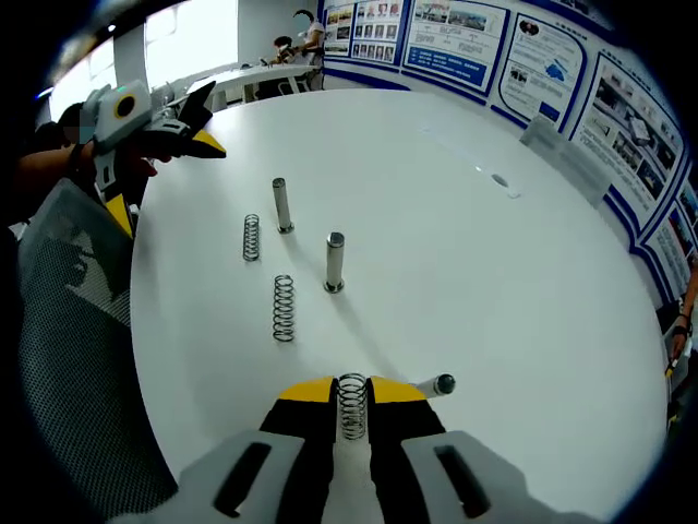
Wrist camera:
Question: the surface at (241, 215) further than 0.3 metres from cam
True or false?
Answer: False.

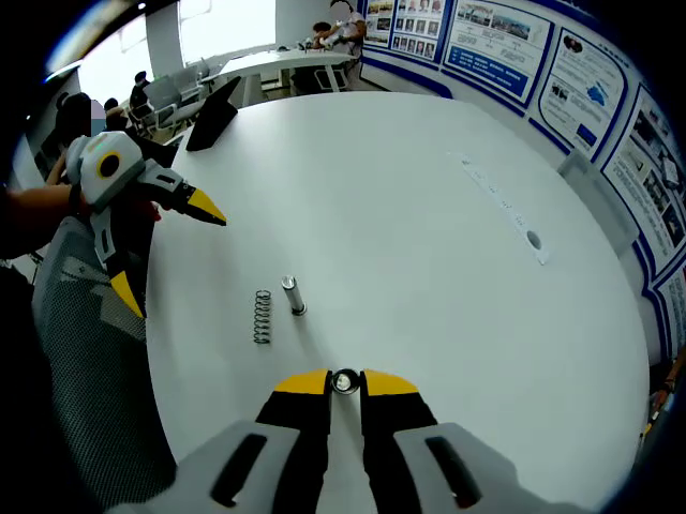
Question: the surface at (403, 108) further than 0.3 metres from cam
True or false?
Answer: True.

